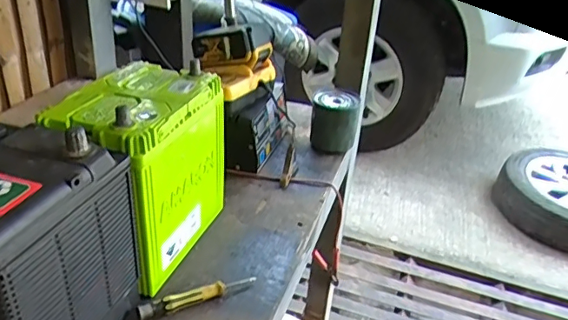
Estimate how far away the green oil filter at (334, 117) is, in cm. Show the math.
Endpoints: (334, 88), (334, 154)
True span ≈ 11.4 cm
Span in the image = 154 - 88 = 66 px
Focal length ≈ 530 px
Depth = focal length × true span / span in the image = 530 × 11.4 / 66 = 91.5 cm
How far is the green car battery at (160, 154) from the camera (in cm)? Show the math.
Endpoints: (48, 107), (159, 290)
True span ≈ 25.6 cm
Span in the image = √((159 - 48)² + (290 - 107)²) = 214 px
Depth = focal length × true span / span in the image = 530 × 25.6 / 214 = 63.4 cm
